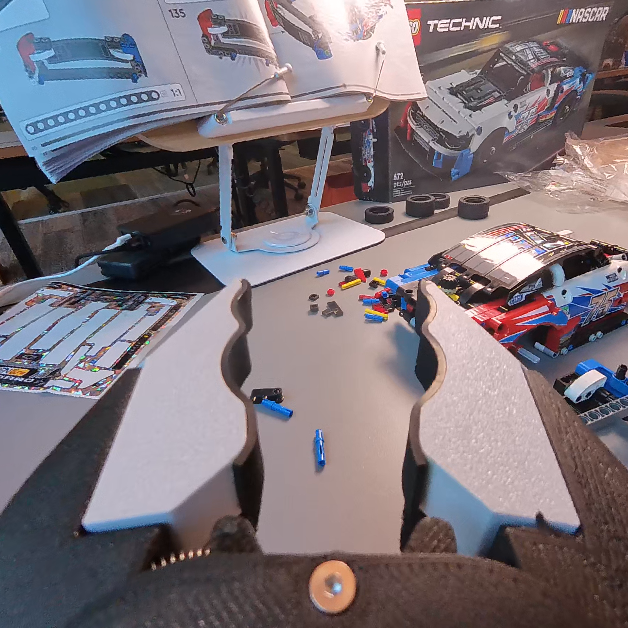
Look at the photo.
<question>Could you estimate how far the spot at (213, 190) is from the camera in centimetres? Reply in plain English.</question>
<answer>Around 331.3 centimetres.</answer>
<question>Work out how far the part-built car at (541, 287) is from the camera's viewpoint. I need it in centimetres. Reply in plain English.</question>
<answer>Roughly 27.2 centimetres from the viewpoint.</answer>
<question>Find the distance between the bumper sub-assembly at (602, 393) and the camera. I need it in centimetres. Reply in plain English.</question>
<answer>Maybe 23.4 centimetres.</answer>
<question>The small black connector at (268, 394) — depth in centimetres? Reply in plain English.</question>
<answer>Roughly 27.5 centimetres from the viewpoint.</answer>
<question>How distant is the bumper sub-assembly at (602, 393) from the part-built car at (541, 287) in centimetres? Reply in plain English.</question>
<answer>About 8.0 centimetres.</answer>
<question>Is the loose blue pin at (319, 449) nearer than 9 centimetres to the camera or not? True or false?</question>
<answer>False.</answer>
